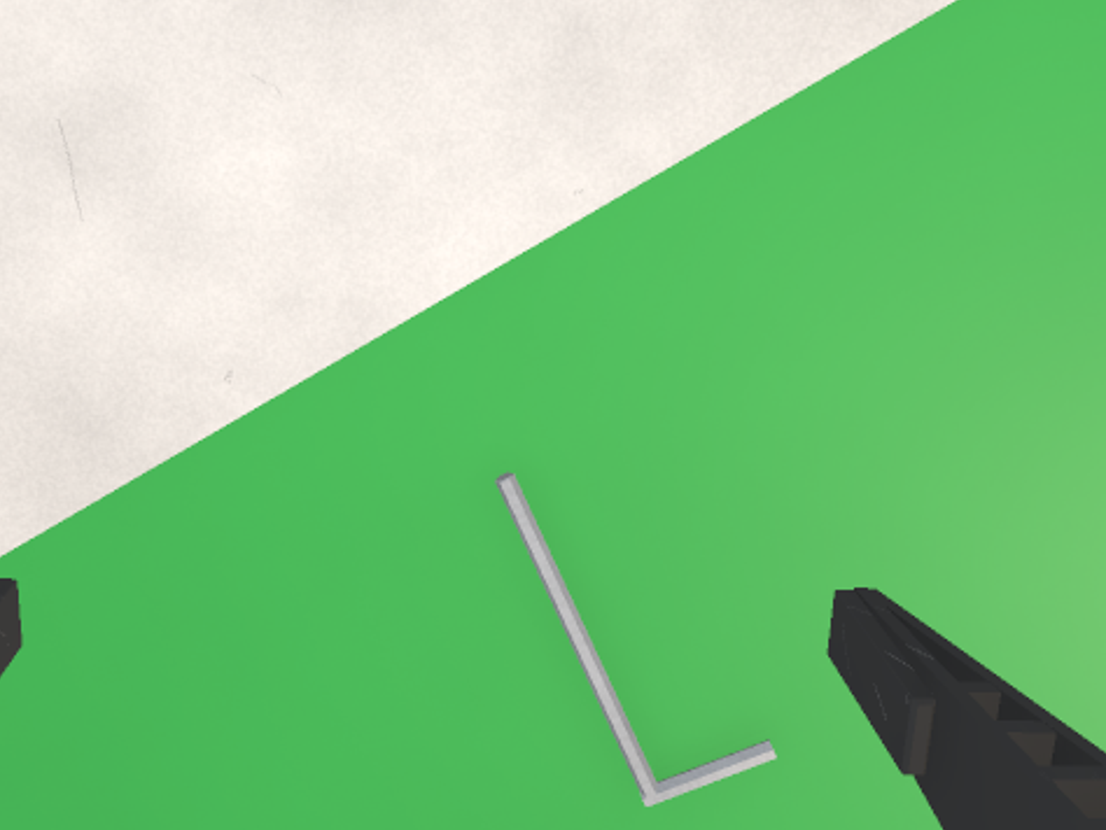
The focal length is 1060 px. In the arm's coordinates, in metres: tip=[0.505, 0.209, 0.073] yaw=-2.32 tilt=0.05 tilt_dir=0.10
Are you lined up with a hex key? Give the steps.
Hex key: pixel (600, 679)
Where the gripper would land: (445, 454)
Error right in the picture ≈ 0.028 m
Error up in the picture ≈ -0.039 m
Picture right, in the arm's axes = (cos(yaw), sin(yaw)) = (cos(-2.32), sin(-2.32)) = (-0.681, -0.732)
Picture up, in the arm's axes = (-sin(yaw), cos(yaw)) = (0.732, -0.681)
Move = error right × picture right + error up × picture up = 0.028 × (-0.681, -0.732) + (-0.039) × (0.732, -0.681) = (-0.048, 0.006) m
New position = tip + move = (0.505, 0.209) + (-0.048, 0.006) = (0.457, 0.215) m
Length of the move = √((-0.048)² + 0.006²) = 0.048 m
Lined up (within 0.02 m)? 0.048 ≥ 0.02, so no
